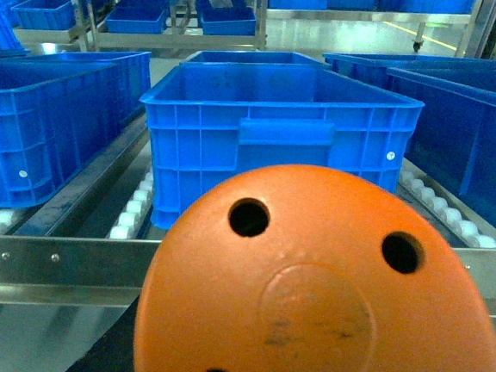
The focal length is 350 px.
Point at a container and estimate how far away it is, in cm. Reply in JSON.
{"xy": [225, 120], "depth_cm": 37.3}
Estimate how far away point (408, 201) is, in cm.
54.8
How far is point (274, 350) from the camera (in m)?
0.065
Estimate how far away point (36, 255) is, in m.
0.386
